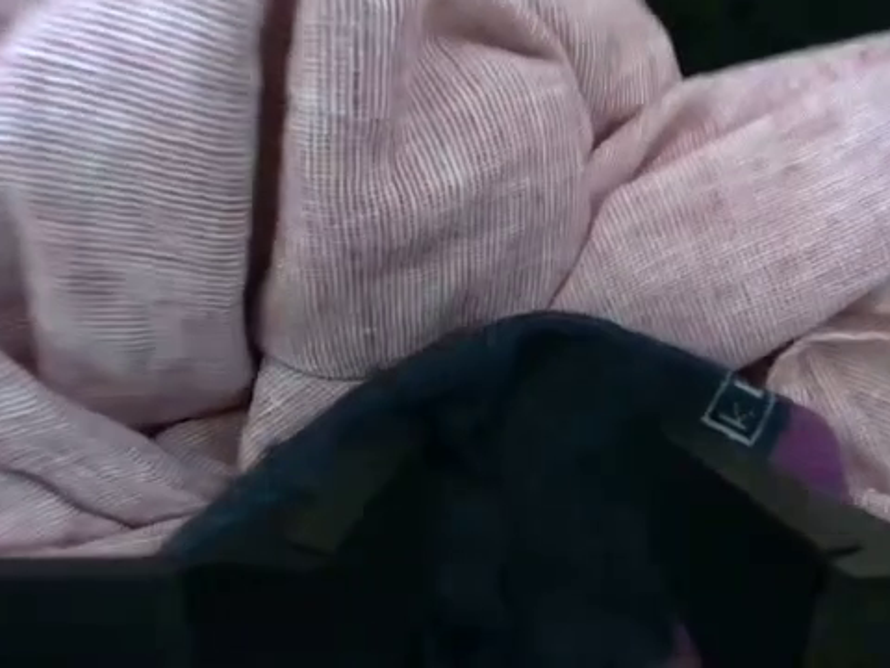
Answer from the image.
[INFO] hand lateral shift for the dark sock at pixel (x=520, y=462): left 0.5 cm
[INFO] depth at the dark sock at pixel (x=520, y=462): 10.0 cm
